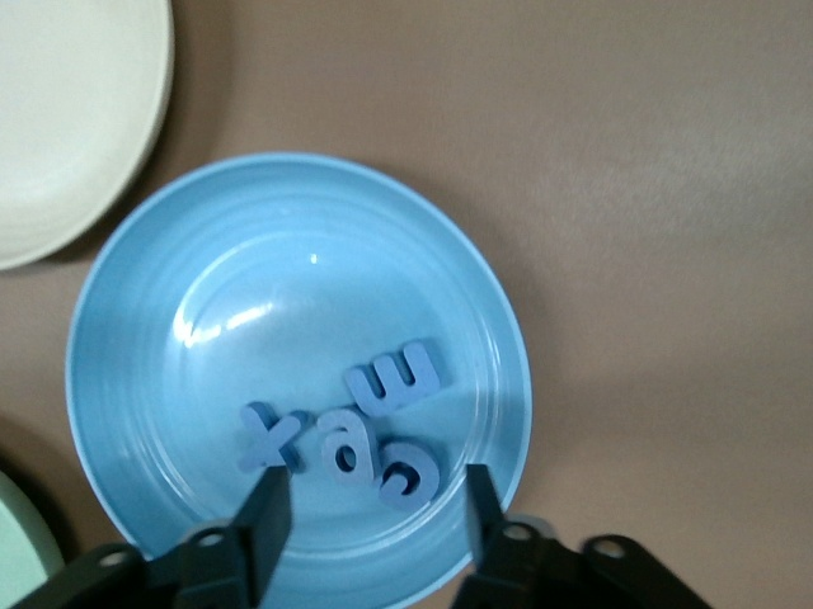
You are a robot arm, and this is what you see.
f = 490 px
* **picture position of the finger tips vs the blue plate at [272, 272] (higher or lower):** lower
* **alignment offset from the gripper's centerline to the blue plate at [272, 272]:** 0.050 m to the left; 0.068 m up
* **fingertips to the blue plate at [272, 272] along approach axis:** 0.064 m
